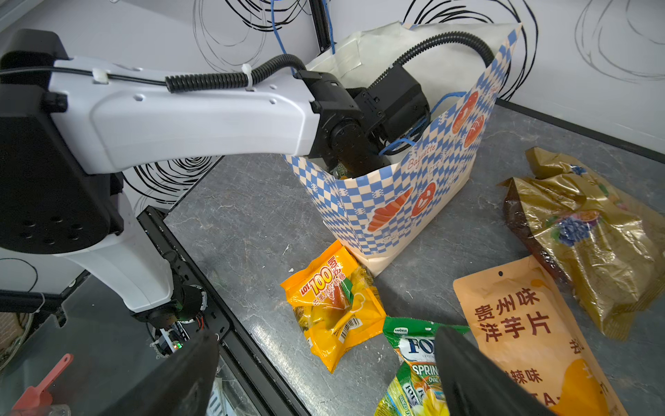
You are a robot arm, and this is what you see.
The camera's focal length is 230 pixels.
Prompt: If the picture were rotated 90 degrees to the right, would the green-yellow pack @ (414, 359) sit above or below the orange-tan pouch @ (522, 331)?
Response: Above.

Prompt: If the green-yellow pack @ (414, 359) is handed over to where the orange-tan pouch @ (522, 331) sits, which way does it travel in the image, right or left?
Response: Right.

